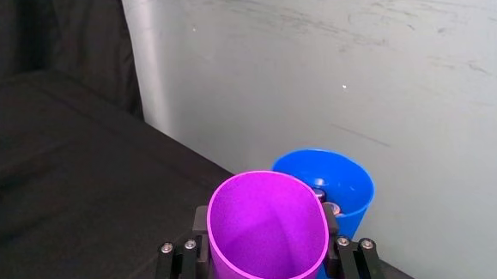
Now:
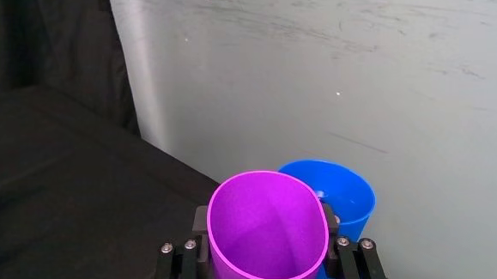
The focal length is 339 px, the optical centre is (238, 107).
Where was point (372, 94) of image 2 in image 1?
[378, 88]
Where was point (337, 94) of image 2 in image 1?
[343, 86]
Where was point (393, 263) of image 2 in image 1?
[392, 256]
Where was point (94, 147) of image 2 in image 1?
[103, 131]
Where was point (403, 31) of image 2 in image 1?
[411, 25]
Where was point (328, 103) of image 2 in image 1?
[334, 96]
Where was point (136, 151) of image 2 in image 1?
[144, 136]
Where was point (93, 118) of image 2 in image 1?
[102, 103]
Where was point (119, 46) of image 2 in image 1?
[127, 34]
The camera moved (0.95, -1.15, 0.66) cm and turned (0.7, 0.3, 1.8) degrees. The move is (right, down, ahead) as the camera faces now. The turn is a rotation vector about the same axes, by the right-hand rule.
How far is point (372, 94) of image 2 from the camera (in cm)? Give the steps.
Match in image 1: (378, 88)
Lens distortion: small
Corrected for the turn = (378, 88) rotated by (-0.7, -0.3, -1.8) degrees = (375, 88)
Disparity in y = 88 - 94 = -6 px, too small to triangulate
Depth: about 59.6 cm
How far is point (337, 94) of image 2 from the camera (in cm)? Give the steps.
Match in image 1: (343, 86)
Lens distortion: small
Corrected for the turn = (343, 86) rotated by (-0.7, -0.3, -1.8) degrees = (340, 87)
Disparity in y = 87 - 94 = -7 px, too small to triangulate
Depth: about 63.9 cm
